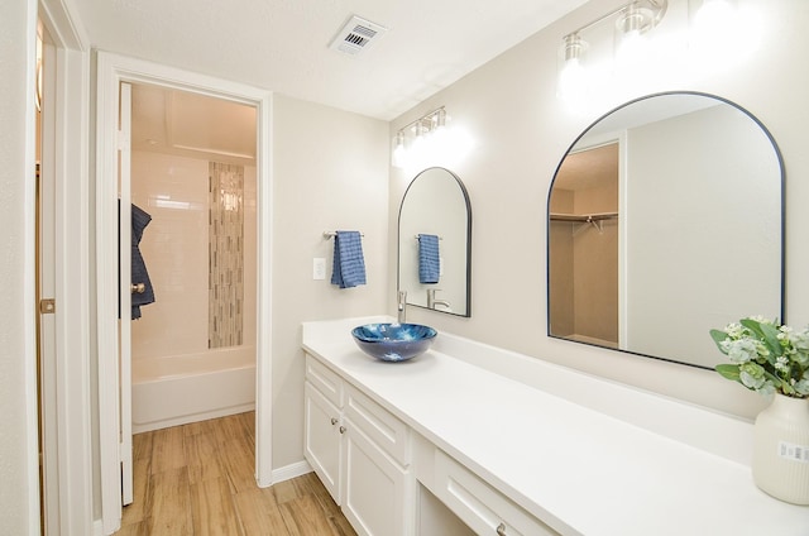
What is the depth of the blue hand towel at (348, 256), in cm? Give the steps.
Opposite edges: (348, 230), (348, 288)
Physical size ≈ 34.5 cm
Size in the image = 288 − 230 = 58 px
Focal length ≈ 370 px
Distance from the camera = focal length × physical size ÷ size in the image = 370 × 34.5 ÷ 58 = 220.1 cm
